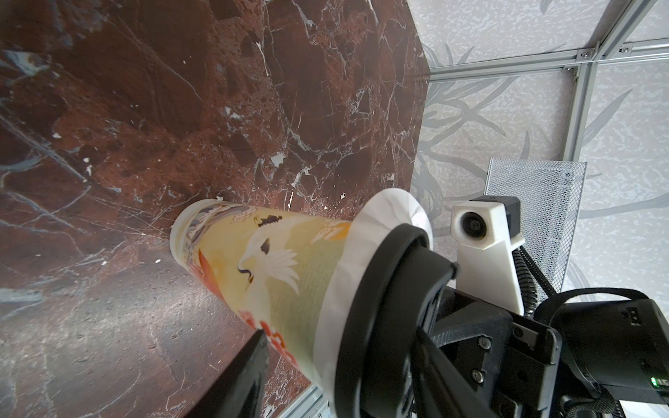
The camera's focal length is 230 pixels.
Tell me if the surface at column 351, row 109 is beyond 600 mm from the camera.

no

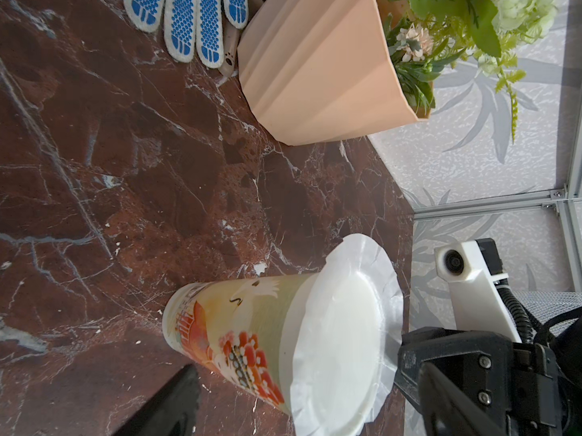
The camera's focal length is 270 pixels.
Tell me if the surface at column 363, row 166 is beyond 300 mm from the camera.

yes

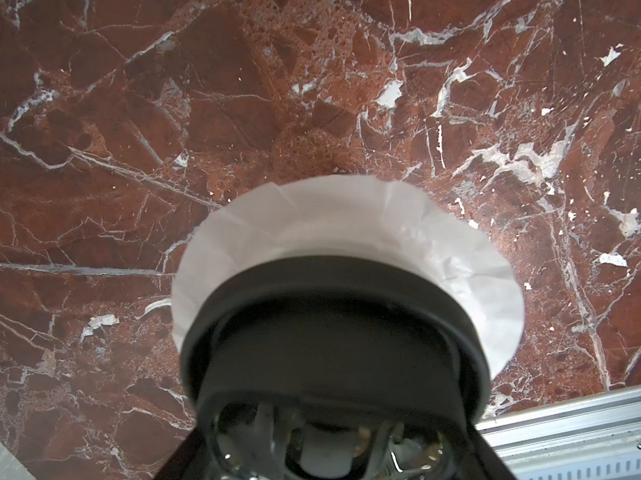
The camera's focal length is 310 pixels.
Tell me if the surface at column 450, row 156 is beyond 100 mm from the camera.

yes

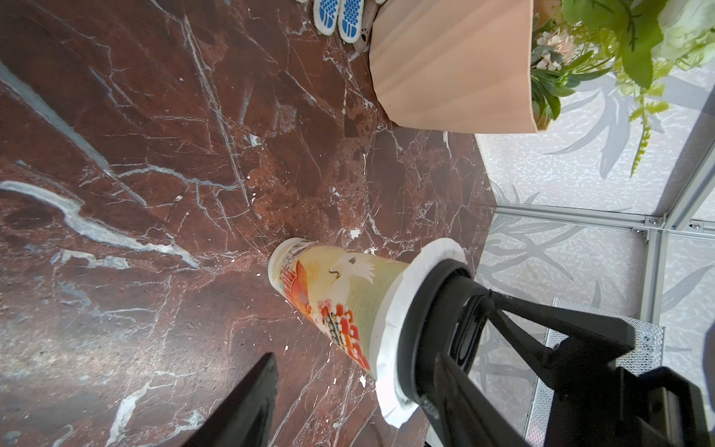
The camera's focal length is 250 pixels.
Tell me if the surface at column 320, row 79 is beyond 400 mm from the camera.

no

